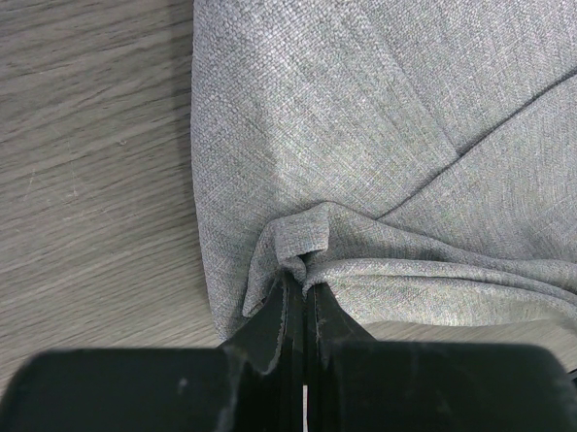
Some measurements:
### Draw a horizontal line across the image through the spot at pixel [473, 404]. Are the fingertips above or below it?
Above.

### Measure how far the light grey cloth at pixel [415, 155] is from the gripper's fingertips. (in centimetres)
Roughly 6.6 cm.

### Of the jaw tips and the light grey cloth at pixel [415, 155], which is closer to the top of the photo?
The light grey cloth at pixel [415, 155].

